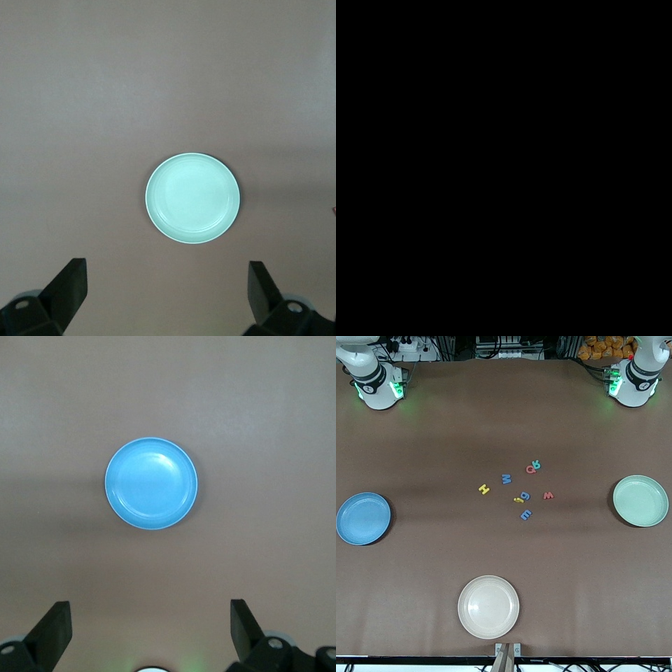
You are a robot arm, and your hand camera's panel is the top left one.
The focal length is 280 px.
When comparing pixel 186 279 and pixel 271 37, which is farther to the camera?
pixel 186 279

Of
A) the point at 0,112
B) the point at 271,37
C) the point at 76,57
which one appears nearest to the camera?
the point at 271,37

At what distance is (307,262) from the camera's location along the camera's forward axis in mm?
598

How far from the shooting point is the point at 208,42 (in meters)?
0.546

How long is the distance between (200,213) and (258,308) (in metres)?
0.478

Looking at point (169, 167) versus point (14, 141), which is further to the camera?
point (14, 141)

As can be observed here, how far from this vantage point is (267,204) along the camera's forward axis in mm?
587

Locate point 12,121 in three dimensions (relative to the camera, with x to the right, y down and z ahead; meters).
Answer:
(-0.339, -0.102, 0.621)

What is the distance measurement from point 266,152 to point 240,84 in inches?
5.98

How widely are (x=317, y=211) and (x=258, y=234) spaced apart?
0.448 ft

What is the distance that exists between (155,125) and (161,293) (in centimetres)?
39.4

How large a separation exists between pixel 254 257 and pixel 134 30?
1.812 feet

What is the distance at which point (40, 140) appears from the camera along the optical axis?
0.621 metres

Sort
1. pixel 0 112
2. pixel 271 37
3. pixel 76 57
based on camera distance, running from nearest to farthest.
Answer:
pixel 271 37 < pixel 76 57 < pixel 0 112

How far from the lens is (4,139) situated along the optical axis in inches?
24.80

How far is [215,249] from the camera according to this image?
61.7 cm

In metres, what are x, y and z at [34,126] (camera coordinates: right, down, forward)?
(-0.292, -0.091, 0.617)

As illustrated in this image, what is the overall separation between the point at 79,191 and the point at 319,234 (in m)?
0.545

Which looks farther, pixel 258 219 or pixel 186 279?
pixel 186 279

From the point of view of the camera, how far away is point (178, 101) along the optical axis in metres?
0.573

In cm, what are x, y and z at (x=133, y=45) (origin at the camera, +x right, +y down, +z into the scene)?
(-7.0, -25.0, 56.5)

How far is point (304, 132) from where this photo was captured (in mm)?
553

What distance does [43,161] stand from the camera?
629mm
